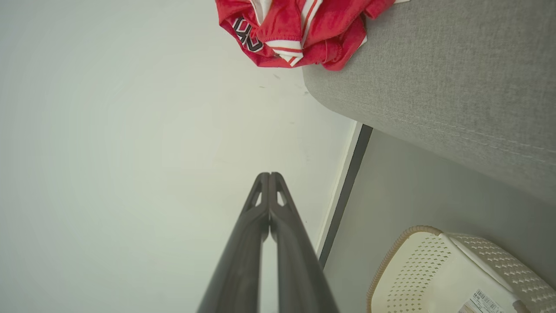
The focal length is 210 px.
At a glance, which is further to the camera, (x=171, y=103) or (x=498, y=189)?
(x=171, y=103)

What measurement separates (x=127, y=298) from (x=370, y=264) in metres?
0.962

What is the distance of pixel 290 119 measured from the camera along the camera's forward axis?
62.9cm

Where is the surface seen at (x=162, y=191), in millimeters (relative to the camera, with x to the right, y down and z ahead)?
(-368, 62, 670)

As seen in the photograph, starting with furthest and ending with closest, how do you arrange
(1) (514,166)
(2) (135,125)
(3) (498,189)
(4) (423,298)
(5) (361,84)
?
(2) (135,125) → (4) (423,298) → (3) (498,189) → (5) (361,84) → (1) (514,166)

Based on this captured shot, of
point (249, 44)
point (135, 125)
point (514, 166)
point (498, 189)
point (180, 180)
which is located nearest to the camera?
point (514, 166)

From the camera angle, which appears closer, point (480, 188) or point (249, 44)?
point (249, 44)

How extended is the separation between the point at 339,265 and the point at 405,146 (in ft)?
1.754

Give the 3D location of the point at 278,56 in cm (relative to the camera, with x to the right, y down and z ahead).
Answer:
(-0.1, -15.6, 29.1)

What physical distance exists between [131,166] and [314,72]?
57.2 cm

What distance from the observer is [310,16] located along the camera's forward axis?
210 millimetres

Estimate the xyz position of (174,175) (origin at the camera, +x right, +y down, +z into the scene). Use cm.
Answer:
(-32.2, 1.2, 65.4)

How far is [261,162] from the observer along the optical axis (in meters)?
0.679

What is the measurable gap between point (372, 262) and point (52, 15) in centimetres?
103.8

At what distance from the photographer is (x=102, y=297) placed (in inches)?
32.65

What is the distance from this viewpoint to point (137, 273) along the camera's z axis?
2.626 feet

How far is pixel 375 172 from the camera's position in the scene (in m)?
0.671

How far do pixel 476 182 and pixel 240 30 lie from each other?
486mm

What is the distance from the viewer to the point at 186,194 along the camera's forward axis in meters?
0.689

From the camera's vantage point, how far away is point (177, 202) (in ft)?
2.289

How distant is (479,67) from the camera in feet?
0.398

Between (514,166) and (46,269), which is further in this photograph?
(46,269)

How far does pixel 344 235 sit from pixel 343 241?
22 millimetres
